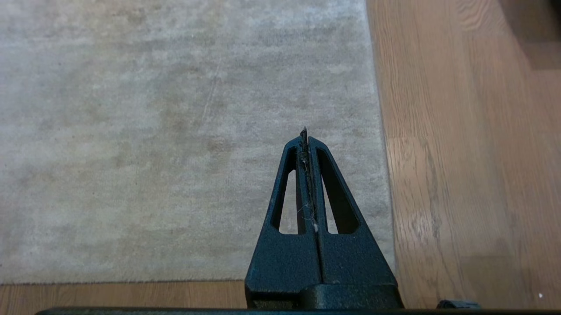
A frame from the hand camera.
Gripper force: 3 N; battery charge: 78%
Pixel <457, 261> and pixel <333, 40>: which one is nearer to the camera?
Pixel <457, 261>.
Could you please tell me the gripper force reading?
The gripper force reading is 3 N.
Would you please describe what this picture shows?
A dark, tapered gripper with cut-out openings points out over a worn-looking, light greyish-beige rug lying on a brown wooden floor.
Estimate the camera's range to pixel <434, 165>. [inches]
27.9 inches.
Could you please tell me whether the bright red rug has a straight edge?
It does, but the rug is pale greyish-beige, not red.
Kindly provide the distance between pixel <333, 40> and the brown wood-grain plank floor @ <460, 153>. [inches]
18.2 inches.
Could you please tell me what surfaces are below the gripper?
A pale rug on a wooden floor.
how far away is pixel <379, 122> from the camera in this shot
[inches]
29.1 inches.
